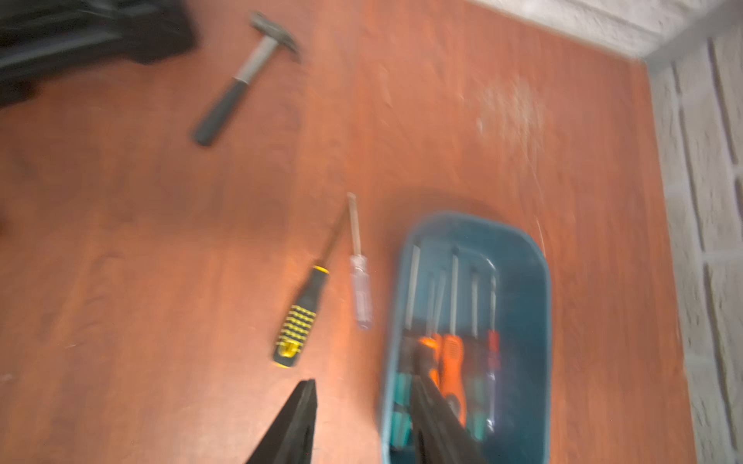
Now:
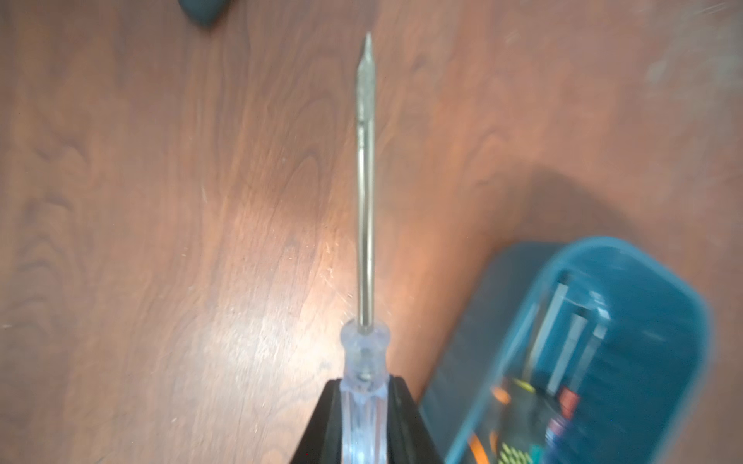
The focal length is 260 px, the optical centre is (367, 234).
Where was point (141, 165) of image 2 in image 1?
[168, 226]
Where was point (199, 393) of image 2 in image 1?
[206, 382]
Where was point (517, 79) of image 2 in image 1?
[394, 142]
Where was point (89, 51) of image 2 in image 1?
[141, 169]
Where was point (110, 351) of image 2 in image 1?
[142, 356]
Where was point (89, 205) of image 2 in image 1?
[135, 255]
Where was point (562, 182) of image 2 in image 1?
[441, 195]
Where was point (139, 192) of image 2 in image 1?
[167, 242]
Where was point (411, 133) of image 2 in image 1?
[334, 182]
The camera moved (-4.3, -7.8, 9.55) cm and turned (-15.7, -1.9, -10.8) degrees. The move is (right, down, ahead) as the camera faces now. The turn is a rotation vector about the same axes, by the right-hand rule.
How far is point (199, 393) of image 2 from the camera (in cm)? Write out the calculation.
Same point in image 1: (206, 382)
Lens distortion: small, but non-square pixels can throw off triangulation
Estimated depth: about 19.1 cm
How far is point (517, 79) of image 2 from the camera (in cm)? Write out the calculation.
Same point in image 1: (394, 142)
Lens distortion: small, but non-square pixels can throw off triangulation
Estimated depth: about 20.6 cm
